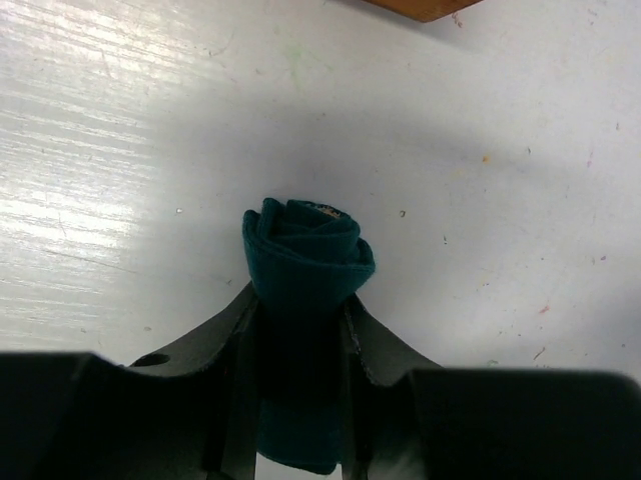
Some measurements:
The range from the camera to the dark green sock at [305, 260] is 113 mm.
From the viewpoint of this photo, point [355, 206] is 158 mm away.
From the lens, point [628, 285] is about 215 mm away.
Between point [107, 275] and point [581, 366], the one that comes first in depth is point [107, 275].
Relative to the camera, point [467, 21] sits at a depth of 146 mm.
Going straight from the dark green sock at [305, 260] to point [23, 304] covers 105 mm.
